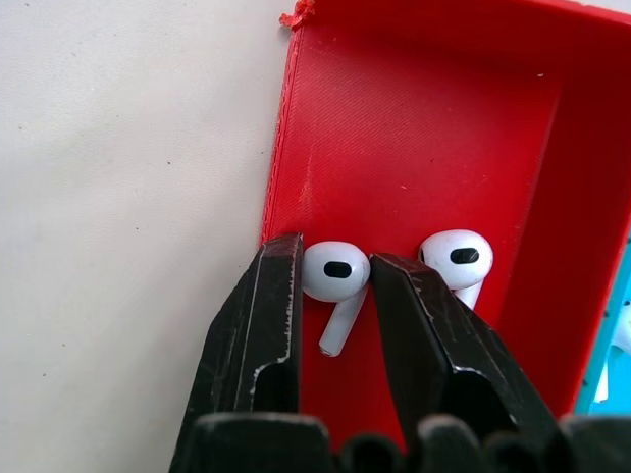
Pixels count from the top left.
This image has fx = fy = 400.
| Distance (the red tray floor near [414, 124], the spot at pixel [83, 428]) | 0.118 m |
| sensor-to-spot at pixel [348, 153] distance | 0.098 m |
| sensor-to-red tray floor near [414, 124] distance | 0.098 m |
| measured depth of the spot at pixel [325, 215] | 0.100 m |
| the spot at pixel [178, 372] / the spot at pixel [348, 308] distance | 0.049 m |
